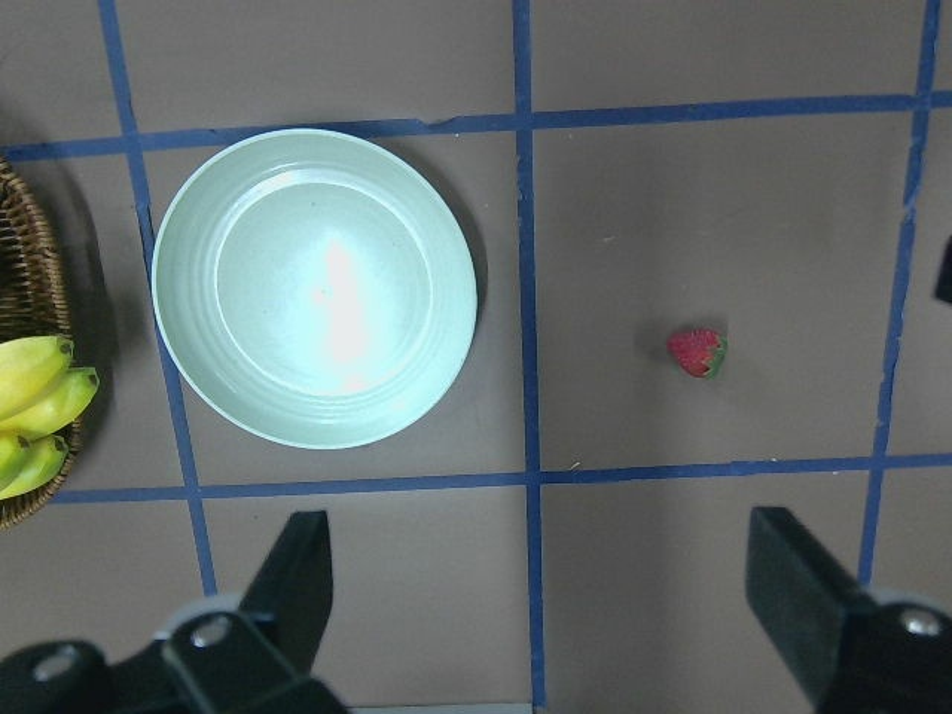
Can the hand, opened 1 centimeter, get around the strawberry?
no
